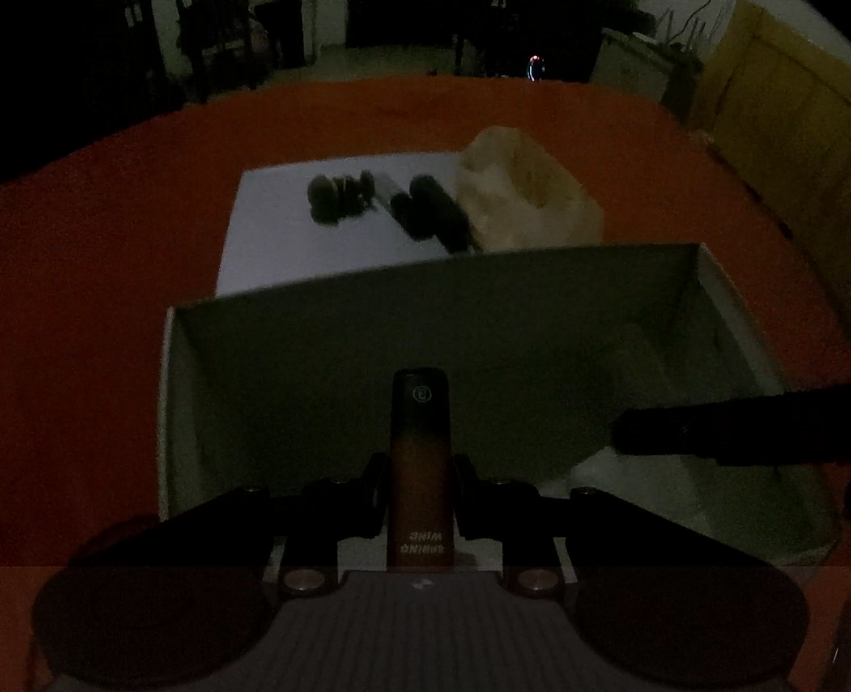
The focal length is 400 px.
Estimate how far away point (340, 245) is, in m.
0.330
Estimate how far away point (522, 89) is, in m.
0.653
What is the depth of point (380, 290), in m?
0.200
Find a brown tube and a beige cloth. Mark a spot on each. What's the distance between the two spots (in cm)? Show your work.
Brown tube: at (420, 539), depth ~ 11.2 cm
Beige cloth: at (521, 200), depth ~ 29.6 cm
Offset in the image plane ~ 20.6 cm
Depth offset = 29.6 - 11.2 = 18.4 cm
Distance = sqrt(offset in the image plane**2 + depth offset**2) = sqrt(20.6**2 + 18.4**2) = 27.6 cm
